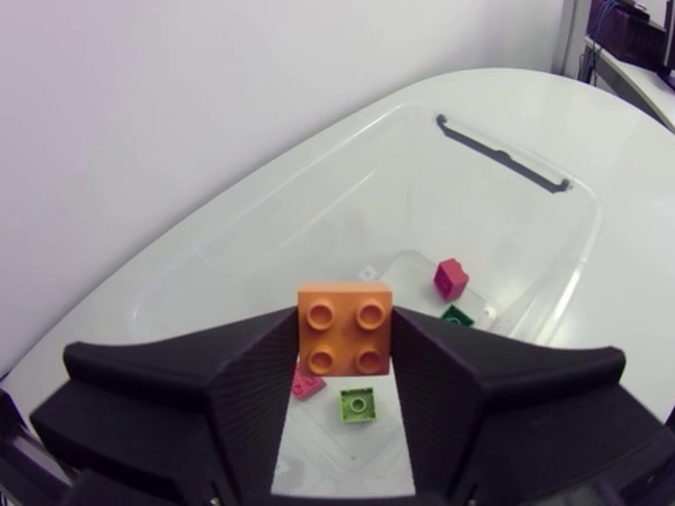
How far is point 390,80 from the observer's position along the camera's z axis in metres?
0.57

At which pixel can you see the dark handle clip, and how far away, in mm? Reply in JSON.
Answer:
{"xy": [509, 159], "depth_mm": 214}

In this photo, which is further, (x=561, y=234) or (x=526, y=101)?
(x=526, y=101)

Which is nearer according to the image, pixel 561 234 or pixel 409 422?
pixel 409 422

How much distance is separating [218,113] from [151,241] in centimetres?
23.0

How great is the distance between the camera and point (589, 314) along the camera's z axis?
11.07 inches

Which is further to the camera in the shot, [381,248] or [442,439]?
[381,248]

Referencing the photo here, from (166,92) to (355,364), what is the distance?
0.41 metres

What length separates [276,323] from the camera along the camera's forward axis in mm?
78

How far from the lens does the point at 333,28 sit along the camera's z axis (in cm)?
41.9

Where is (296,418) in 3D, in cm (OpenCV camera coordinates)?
(-4.1, 16.4, 28.4)

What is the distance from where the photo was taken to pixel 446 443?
2.03 inches

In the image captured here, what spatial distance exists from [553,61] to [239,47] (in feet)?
2.56

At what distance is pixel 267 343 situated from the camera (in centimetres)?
7.0

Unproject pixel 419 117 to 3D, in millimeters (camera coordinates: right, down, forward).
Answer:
(69, -113, 243)

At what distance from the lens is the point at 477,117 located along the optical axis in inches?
19.69

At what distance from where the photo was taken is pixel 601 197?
1.188 feet

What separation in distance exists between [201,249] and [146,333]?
6.4 cm
